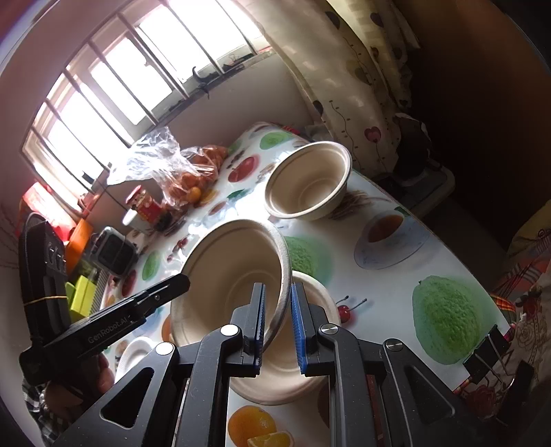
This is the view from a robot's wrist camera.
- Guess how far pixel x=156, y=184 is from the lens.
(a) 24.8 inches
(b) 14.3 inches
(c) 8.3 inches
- (a) 24.8 inches
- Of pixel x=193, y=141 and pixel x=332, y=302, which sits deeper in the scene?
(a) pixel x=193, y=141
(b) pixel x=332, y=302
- (a) pixel x=193, y=141
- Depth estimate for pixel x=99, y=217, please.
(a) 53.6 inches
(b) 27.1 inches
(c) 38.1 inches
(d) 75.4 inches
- (b) 27.1 inches
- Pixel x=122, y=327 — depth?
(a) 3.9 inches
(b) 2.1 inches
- (a) 3.9 inches
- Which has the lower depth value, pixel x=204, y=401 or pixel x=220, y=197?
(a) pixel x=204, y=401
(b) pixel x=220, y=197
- (a) pixel x=204, y=401
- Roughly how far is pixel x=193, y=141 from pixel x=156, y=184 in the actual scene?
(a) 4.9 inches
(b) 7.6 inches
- (b) 7.6 inches
